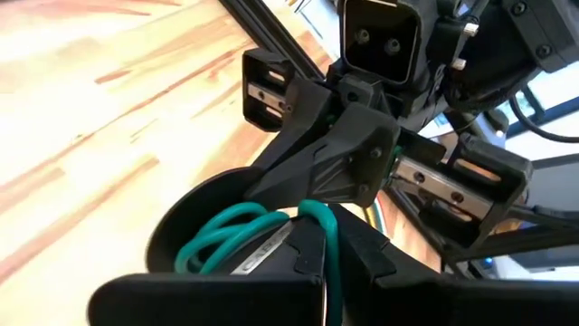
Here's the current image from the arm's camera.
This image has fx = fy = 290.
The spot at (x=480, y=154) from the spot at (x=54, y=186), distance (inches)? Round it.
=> About 12 inches.
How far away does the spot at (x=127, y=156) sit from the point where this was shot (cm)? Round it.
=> About 29 centimetres.
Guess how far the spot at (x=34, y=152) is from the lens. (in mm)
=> About 244 millimetres.
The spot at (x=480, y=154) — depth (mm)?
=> About 137 millimetres.
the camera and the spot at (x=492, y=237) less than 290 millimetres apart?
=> No.
